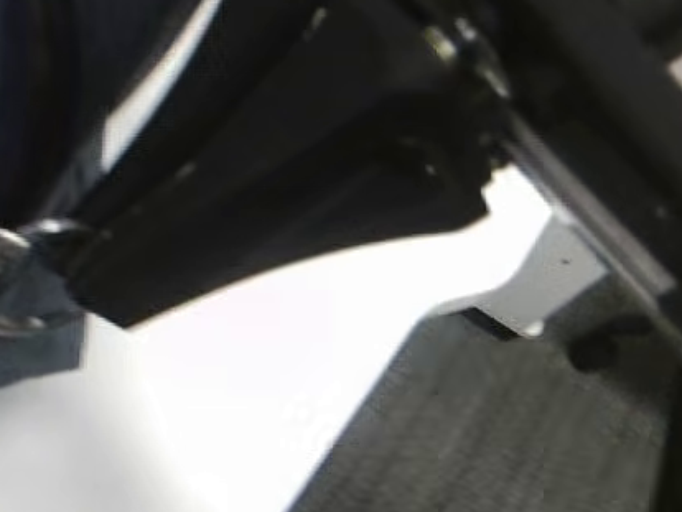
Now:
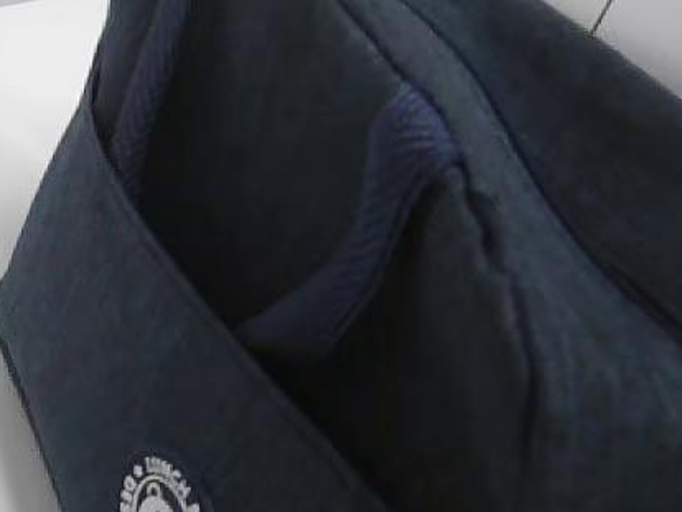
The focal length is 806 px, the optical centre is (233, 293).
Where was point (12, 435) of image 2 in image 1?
out of view
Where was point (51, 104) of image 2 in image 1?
out of view
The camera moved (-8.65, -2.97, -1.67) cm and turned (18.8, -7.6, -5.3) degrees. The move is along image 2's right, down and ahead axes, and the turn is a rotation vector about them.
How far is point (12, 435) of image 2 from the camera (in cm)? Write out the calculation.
Match in image 1: out of view, so can't triangulate
Depth ≈ 25.8 cm
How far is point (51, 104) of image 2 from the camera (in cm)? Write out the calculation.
Match in image 1: out of view, so can't triangulate
Depth ≈ 35.0 cm
